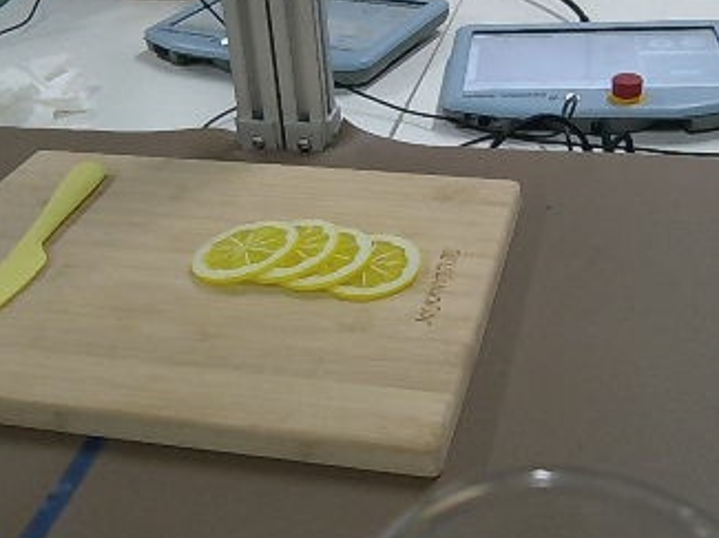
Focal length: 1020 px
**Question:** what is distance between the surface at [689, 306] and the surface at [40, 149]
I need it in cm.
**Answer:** approx 47.0 cm

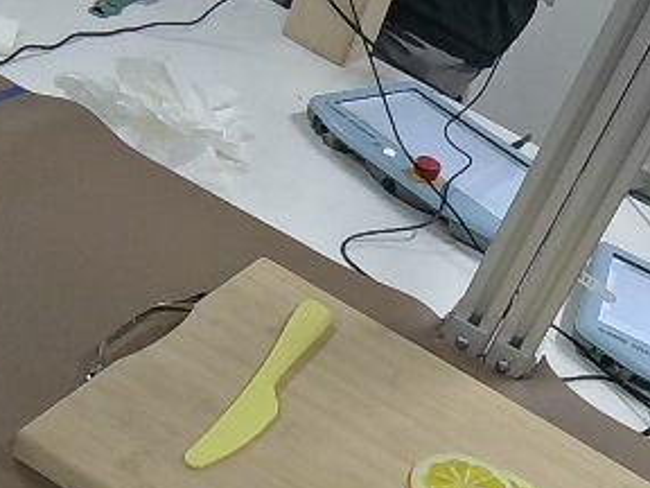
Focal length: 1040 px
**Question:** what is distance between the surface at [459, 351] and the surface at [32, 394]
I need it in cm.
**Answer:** approx 27.9 cm

